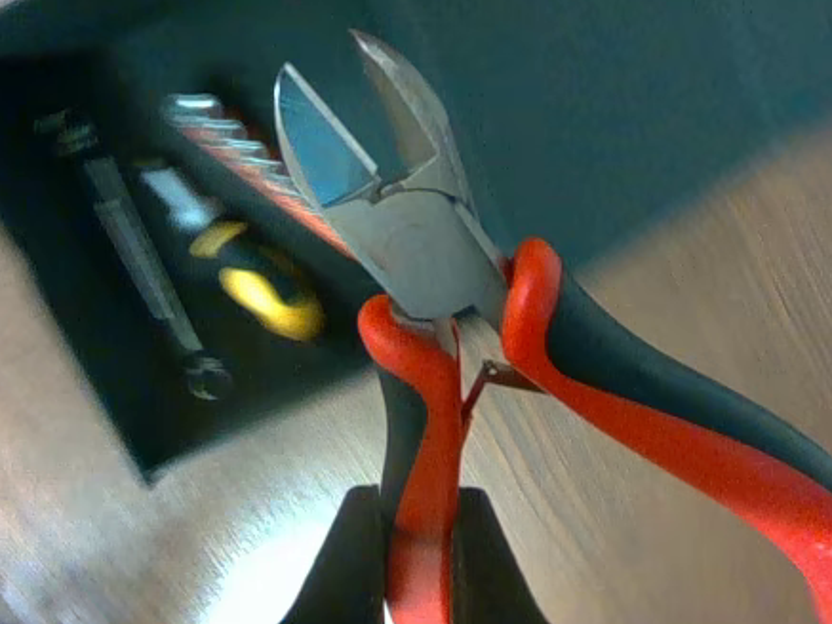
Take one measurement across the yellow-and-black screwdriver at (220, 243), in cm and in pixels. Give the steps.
Actual size ≈ 12.5 cm
Endpoints: (140, 173), (320, 330)
Apparent size = √((320 - 140)² + (330 - 173)²) = 239 px
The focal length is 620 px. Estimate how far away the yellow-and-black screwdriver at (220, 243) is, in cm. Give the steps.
Distance from the camera = focal length · actual size / apparent size = 620 · 12.5 / 239 = 32.4 cm
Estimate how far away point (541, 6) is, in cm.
31.5
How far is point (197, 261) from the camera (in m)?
0.33
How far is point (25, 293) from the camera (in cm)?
33.3
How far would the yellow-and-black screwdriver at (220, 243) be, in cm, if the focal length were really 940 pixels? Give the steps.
Distance from the camera = focal length · actual size / apparent size = 940 · 12.5 / 239 = 49.2 cm
